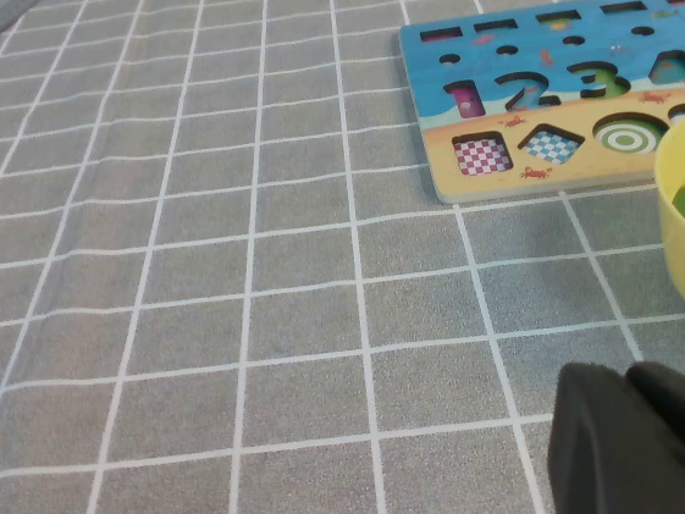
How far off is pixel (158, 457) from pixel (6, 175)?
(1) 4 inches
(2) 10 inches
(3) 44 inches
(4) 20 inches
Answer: 2
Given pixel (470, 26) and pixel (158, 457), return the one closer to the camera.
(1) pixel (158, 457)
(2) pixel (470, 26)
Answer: 1
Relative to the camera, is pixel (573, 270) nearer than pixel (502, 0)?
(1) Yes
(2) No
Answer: 1
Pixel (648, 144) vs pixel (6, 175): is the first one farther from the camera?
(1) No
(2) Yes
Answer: 1
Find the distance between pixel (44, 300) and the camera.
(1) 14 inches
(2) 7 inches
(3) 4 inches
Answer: 1
